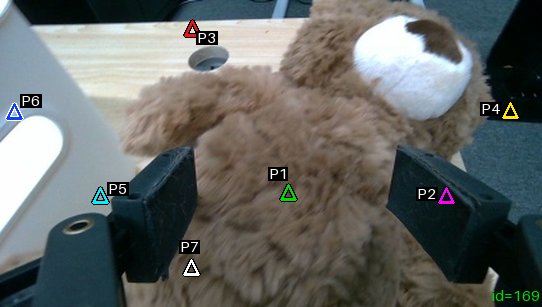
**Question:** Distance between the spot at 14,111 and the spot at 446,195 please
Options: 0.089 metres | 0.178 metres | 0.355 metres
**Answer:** 0.178 metres

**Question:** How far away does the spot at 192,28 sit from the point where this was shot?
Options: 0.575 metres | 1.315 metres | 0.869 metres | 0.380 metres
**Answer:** 0.380 metres

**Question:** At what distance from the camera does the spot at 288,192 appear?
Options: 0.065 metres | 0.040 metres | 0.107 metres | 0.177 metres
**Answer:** 0.107 metres

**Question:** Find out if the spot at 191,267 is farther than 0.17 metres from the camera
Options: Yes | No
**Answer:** No

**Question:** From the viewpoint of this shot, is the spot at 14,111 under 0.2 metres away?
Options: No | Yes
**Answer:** Yes

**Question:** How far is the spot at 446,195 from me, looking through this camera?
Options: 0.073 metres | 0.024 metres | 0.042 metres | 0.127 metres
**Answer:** 0.073 metres

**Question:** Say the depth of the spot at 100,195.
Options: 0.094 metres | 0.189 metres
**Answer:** 0.189 metres

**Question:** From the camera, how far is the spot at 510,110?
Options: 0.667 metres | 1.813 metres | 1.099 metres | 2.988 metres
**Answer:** 1.099 metres

